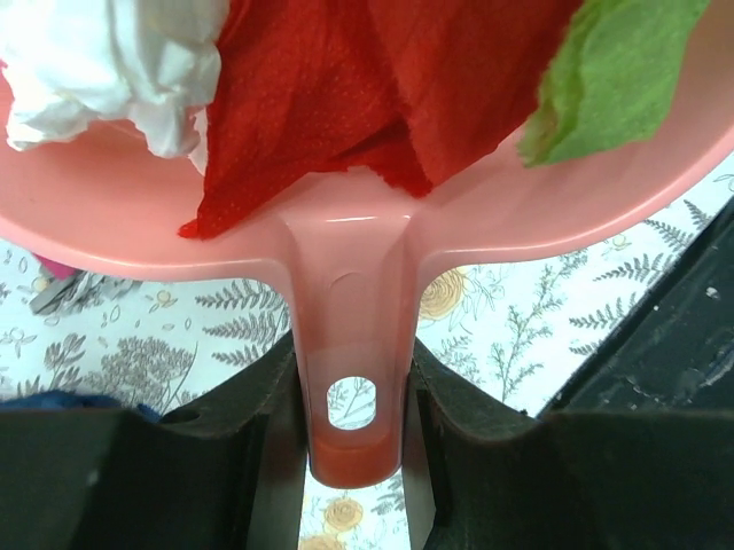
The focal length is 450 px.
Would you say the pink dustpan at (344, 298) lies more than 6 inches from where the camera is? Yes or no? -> no
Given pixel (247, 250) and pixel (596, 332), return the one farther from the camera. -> pixel (596, 332)
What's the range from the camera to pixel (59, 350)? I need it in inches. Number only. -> 10.8
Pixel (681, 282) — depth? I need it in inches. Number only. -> 11.0
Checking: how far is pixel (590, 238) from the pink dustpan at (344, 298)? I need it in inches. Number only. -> 1.9
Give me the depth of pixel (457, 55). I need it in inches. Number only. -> 2.9
